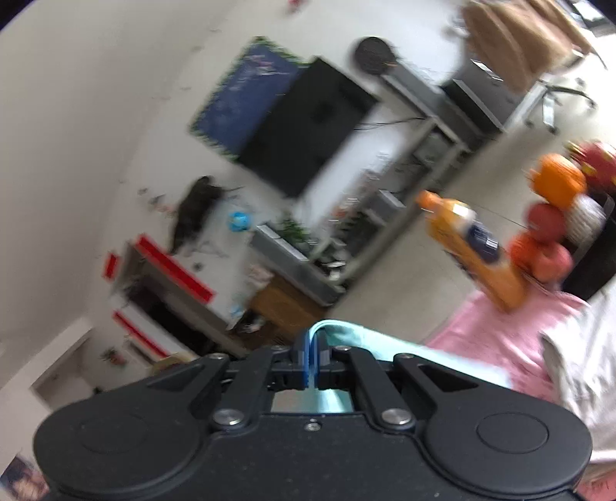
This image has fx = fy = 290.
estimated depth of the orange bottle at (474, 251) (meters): 0.427
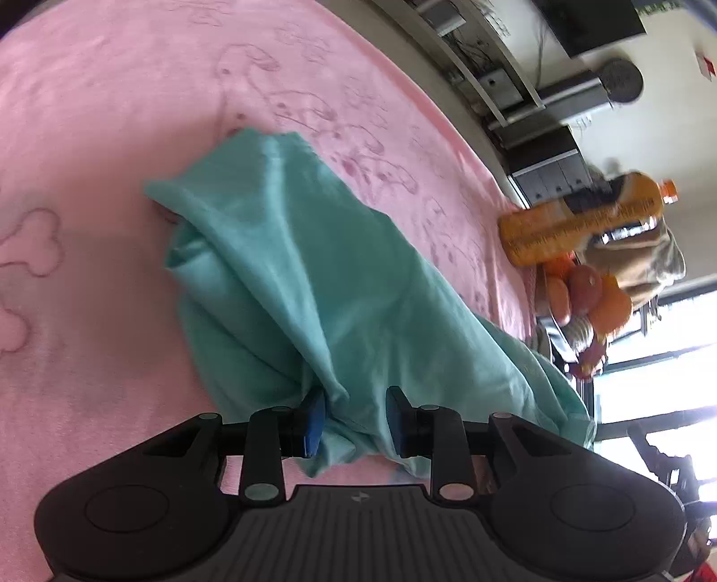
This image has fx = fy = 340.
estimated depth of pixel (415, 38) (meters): 1.533
